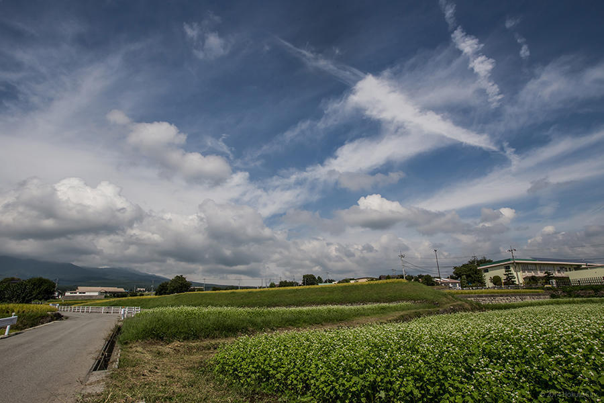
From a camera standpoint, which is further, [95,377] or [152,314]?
[152,314]

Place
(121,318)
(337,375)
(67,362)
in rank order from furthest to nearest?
(121,318) → (67,362) → (337,375)

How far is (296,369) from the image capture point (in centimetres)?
703

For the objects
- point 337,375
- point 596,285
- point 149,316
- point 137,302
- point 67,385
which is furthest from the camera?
point 137,302

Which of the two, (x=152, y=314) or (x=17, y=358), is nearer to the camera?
(x=17, y=358)

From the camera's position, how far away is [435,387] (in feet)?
16.7

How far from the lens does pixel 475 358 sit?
5855 mm

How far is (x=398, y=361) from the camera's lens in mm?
6020

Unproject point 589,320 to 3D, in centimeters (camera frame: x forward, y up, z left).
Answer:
(1054, -419, -1016)

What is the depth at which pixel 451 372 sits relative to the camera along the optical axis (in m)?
5.56

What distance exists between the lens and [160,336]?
1484 centimetres

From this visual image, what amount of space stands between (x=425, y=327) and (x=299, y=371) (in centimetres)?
571

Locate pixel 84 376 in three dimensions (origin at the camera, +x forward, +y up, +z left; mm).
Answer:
(8789, -5153, 6399)

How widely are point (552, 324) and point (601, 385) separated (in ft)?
18.0

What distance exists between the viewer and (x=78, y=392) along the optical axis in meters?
7.22

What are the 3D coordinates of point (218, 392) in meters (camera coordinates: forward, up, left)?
(7.29, -4.66, 2.04)

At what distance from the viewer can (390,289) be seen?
145 feet

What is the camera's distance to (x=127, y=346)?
518 inches

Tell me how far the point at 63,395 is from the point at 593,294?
57407 mm

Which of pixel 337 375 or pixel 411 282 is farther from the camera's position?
pixel 411 282

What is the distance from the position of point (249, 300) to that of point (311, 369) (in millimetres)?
43963

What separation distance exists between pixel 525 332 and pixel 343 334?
16.1ft

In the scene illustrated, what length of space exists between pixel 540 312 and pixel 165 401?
20.4 meters
